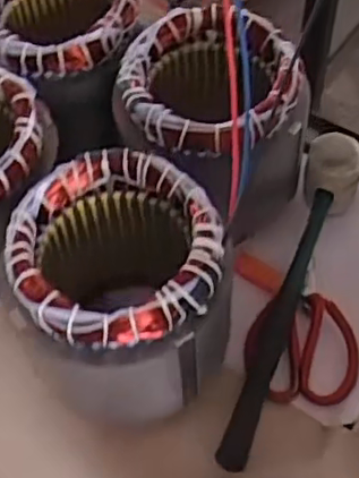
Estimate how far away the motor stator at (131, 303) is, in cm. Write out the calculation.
Endpoints: (115, 148), (115, 423)
Real size ~ 19.8 cm
Size in pixels = 423 - 148 = 275 px
Focal length ~ 710 px
Depth = focal length * real size / size in pixels = 710 * 19.8 / 275 = 51.1 cm
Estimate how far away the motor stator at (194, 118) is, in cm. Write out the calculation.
Endpoints: (129, 44), (296, 192)
Real size ~ 18.6 cm
Size in pixels = sqrt((296 - 129)**2 + (192 - 44)**2) = 223 px
Depth = focal length * real size / size in pixels = 710 * 18.6 / 223 = 59.2 cm
